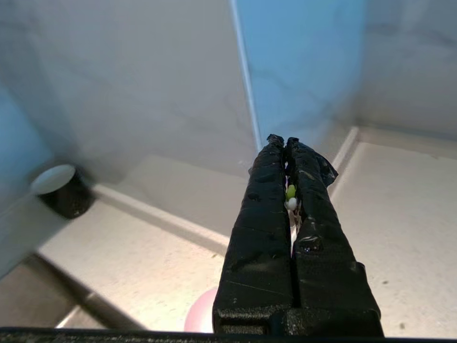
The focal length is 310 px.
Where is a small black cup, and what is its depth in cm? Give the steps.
Position in the image: (58, 187)
Endpoints: (45, 171), (85, 211)
Size in the image = sqrt((85 - 45)**2 + (211 - 171)**2) = 57 px
Physical size ~ 11.9 cm
Depth = focal length * physical size / size in the image = 310 * 11.9 / 57 = 64.7 cm
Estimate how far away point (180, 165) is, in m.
0.459
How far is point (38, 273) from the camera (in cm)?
66.0
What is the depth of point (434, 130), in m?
0.650
